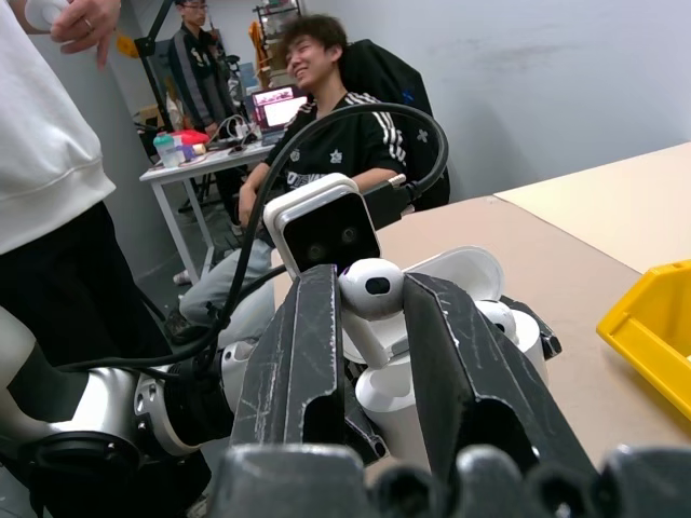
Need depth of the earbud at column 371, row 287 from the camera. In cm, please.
10.1
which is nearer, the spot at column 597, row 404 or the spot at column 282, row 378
spot at column 282, row 378
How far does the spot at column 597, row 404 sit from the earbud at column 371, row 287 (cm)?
28.4
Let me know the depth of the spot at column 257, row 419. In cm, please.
5.8
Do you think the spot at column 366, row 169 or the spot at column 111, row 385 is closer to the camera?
spot at column 111, row 385
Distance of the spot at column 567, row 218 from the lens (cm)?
59.7
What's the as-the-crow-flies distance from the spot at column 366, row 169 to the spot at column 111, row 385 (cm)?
92.6
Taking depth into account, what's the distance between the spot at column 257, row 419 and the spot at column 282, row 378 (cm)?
0.7
